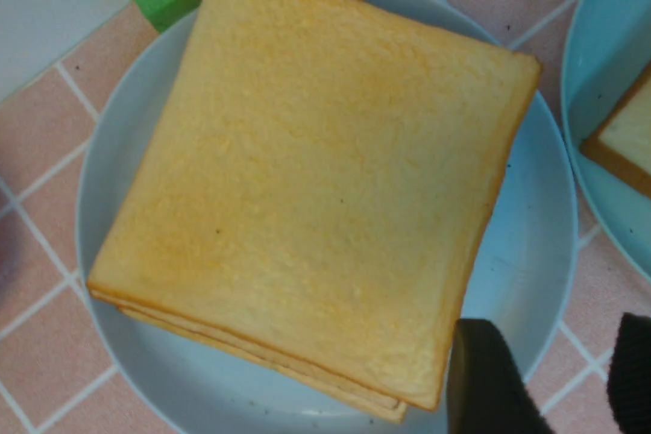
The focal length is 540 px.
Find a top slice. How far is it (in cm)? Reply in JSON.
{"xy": [296, 234], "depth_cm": 19.5}
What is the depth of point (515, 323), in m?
0.23
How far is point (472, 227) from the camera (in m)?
0.19
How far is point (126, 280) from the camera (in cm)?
19.3
